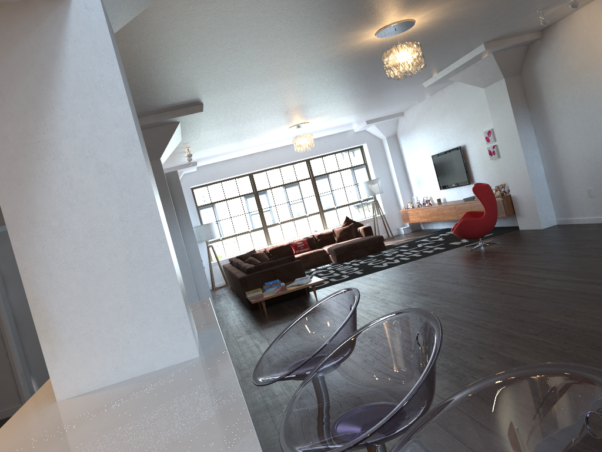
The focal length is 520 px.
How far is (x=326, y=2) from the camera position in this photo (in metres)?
4.40

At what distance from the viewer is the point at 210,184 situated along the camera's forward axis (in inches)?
521

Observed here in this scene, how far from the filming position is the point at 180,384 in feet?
6.31

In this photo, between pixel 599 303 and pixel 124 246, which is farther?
pixel 599 303

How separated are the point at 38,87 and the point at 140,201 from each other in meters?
0.62

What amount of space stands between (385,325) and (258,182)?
12117 mm

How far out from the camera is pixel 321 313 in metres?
2.20

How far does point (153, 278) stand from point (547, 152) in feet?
25.7

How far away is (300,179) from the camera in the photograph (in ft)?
45.1

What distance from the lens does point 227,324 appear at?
25.0ft

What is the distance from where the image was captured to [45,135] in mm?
2171

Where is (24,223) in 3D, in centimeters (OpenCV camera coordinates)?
(-114, -1, 215)

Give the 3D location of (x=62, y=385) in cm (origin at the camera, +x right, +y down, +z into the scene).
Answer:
(-99, 66, 216)

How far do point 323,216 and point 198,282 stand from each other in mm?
6258

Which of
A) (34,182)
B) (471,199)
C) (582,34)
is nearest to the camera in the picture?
(34,182)

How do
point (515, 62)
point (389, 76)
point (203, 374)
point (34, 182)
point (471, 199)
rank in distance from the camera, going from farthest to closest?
point (471, 199) → point (515, 62) → point (389, 76) → point (34, 182) → point (203, 374)

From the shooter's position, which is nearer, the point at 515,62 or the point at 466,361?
the point at 466,361

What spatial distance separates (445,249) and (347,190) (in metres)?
5.19

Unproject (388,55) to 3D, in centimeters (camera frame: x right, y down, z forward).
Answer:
(94, -183, 557)

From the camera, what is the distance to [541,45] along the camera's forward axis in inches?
312

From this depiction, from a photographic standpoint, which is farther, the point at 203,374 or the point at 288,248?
the point at 288,248

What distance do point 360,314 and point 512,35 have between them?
4.77 m

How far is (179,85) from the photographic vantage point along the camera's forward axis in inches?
222
